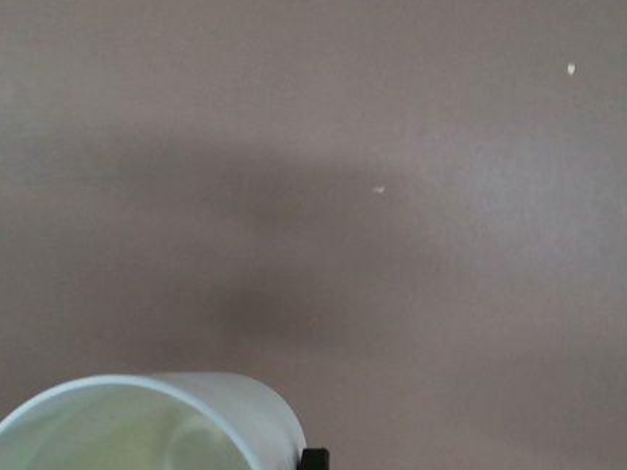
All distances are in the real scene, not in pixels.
A straight line from pixel column 549, row 282 to pixel column 3, row 161 would be 348 millimetres long.
Pixel column 55, row 81 lies at roughly 358 millimetres from the camera.
Pixel column 210, row 70 has a depth from the camera of 345 millimetres.
